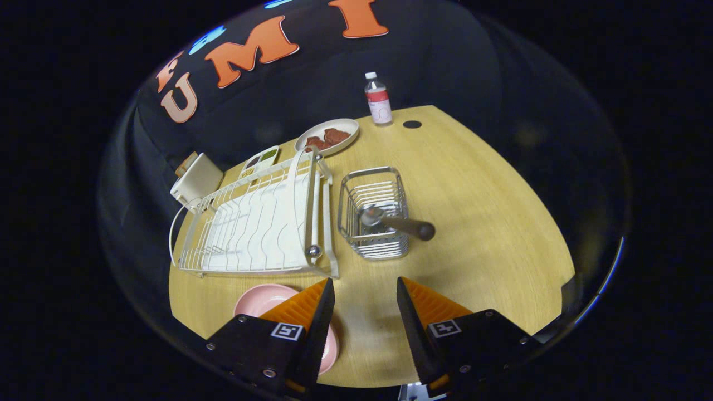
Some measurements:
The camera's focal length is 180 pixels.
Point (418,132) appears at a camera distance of 40.2 cm.
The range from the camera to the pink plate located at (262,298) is 22.1 cm.
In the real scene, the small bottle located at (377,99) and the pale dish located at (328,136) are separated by 17.8 cm, point to point.
